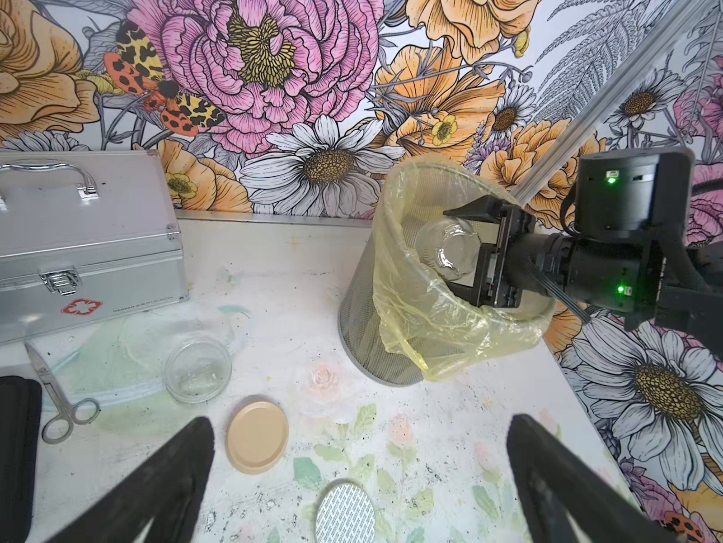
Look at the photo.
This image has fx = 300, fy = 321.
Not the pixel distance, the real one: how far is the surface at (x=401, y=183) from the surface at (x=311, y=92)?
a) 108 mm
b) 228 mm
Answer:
b)
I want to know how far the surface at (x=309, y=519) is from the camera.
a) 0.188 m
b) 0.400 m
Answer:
b)
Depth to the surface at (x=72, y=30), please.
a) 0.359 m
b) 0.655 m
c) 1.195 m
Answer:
a)
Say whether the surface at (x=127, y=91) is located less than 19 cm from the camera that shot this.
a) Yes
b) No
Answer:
b)
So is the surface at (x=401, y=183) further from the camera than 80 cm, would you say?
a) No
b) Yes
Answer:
a)
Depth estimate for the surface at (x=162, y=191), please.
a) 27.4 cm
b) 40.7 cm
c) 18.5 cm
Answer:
b)
